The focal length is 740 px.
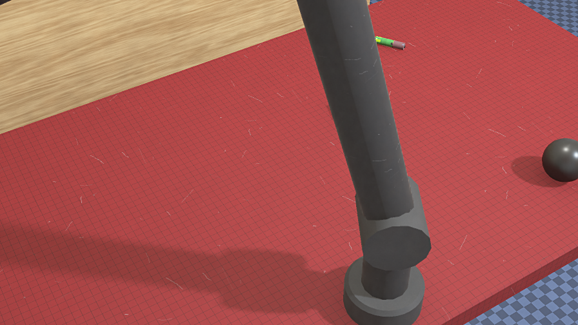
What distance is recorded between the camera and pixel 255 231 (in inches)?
32.14

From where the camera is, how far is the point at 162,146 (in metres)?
0.922

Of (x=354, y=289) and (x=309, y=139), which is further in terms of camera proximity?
(x=309, y=139)

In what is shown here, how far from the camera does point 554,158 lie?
838mm

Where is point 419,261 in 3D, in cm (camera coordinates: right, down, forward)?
(11.5, 8.7, 65.1)

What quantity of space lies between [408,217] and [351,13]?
207 millimetres

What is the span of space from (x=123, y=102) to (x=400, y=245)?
49.7 centimetres

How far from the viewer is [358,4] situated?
0.493 metres

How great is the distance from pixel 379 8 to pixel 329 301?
56.5 cm

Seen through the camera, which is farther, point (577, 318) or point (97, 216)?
point (577, 318)

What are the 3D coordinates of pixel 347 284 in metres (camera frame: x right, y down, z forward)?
(0.057, 0.119, 0.719)

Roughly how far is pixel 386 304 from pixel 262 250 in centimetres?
15.9

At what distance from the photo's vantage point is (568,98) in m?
0.980

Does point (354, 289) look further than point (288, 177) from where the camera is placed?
No

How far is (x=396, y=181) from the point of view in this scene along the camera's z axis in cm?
60.2

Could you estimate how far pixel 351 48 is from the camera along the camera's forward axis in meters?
0.508

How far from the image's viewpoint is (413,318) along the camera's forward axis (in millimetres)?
713
